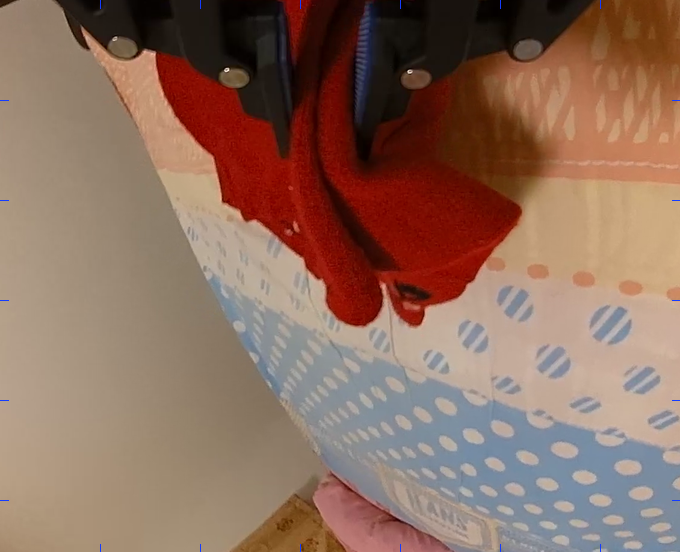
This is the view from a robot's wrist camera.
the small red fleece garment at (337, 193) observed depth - 108 mm.
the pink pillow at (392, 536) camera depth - 802 mm.
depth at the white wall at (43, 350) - 924 mm.
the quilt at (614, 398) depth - 199 mm.
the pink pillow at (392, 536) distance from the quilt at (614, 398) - 861 mm.
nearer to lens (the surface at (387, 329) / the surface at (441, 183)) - The surface at (441, 183).
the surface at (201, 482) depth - 1359 mm.
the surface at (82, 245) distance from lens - 999 mm.
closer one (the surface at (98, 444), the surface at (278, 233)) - The surface at (278, 233).
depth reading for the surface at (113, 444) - 1104 mm.
